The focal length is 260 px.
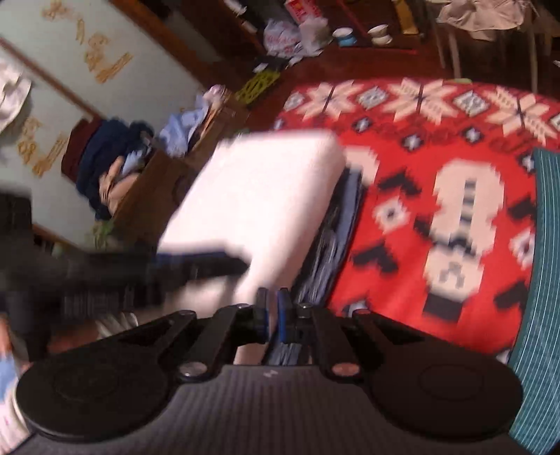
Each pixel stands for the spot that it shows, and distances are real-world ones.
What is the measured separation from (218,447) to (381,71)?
4.597 feet

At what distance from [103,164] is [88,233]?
958mm

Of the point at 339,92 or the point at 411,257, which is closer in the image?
the point at 411,257

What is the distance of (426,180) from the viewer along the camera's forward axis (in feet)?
0.634

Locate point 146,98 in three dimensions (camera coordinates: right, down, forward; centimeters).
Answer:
(-75.5, -79.5, 128.0)

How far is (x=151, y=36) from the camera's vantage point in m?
1.137

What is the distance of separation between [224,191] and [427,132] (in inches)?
7.98

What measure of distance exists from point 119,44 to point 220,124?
860 millimetres

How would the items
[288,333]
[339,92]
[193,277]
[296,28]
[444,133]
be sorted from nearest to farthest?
1. [288,333]
2. [193,277]
3. [444,133]
4. [339,92]
5. [296,28]

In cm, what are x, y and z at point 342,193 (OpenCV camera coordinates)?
(5.8, -3.1, 20.7)

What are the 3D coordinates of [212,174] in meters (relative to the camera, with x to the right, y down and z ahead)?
(-0.056, -0.053, 0.236)

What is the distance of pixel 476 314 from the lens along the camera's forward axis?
0.130m

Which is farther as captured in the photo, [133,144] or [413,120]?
[133,144]

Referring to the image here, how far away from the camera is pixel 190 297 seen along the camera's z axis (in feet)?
0.562

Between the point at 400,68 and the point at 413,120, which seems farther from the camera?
the point at 400,68

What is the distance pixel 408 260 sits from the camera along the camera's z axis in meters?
0.177

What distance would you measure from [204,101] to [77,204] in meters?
1.217

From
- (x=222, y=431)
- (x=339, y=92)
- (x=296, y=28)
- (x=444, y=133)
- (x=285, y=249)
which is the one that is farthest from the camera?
(x=296, y=28)

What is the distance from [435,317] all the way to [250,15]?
213.2 cm

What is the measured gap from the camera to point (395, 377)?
5.1 cm

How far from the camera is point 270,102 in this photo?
4.612ft

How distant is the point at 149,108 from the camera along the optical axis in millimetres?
1312

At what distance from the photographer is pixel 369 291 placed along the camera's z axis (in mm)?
185
